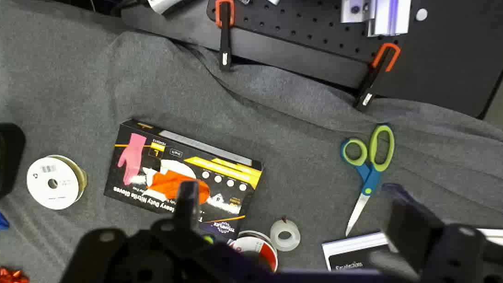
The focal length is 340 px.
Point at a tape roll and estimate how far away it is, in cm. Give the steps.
Pixel: (276, 236)
Endpoints: (278, 220), (291, 250)
Span in the image = sqrt((291 - 278)^2 + (250 - 220)^2) = 33 px
Real span: about 6.0 cm
Depth = focal length * real span / span in the image = 340 * 6.0 / 33 = 61.8 cm
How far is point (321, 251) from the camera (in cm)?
63.2
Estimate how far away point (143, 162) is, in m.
0.559
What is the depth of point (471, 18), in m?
0.522
